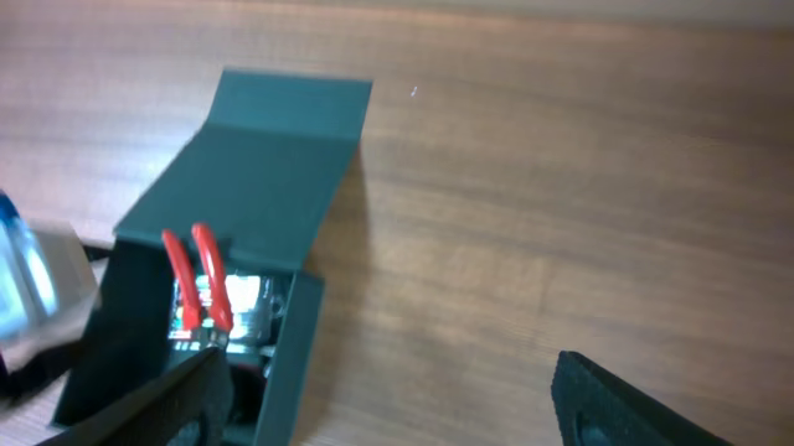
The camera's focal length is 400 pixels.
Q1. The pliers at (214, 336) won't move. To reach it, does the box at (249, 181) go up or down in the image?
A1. down

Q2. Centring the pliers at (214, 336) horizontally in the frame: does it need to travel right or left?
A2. right

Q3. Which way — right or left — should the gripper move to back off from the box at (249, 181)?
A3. right

